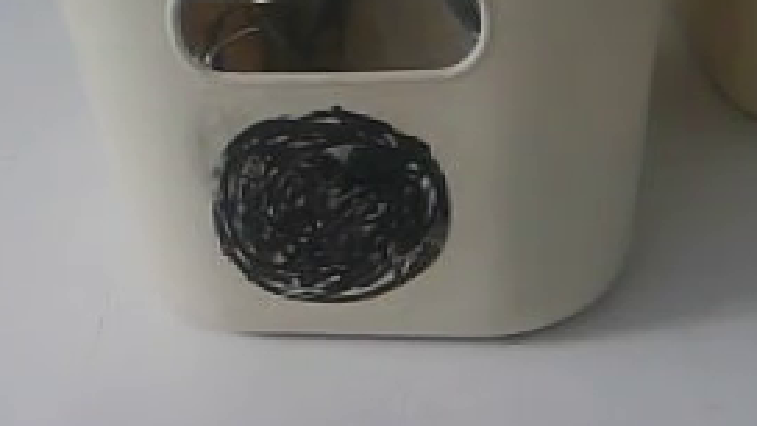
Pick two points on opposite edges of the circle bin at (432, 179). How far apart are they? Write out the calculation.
Real size ≈ 15.4 cm
Edges: (82, 66), (652, 66)
Size in the image = 652 - 82 = 570 px
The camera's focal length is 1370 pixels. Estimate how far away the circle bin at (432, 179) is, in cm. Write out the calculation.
Distance from the camera = focal length * real size / size in the image = 1370 * 15.4 / 570 = 37.0 cm
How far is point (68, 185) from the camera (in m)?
0.527
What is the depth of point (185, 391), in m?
0.416
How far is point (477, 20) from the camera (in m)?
0.356
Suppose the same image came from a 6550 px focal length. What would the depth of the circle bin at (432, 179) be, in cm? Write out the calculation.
Distance from the camera = focal length * real size / size in the image = 6550 * 15.4 / 570 = 177.0 cm
